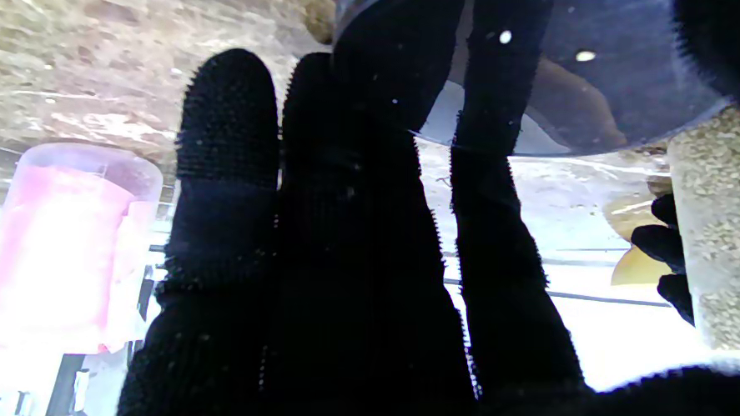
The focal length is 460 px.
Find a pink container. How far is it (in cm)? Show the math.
Location: (57, 288)
Endpoints: (43, 349), (70, 143)
Span in the image = √((70 - 43)² + (349 - 143)²) = 208 px
True span ≈ 8.2 cm
Depth = focal length · true span / span in the image = 460 · 8.2 / 208 = 18.1 cm
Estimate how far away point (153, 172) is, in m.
0.218
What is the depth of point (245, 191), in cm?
9.2
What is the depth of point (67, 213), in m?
0.184
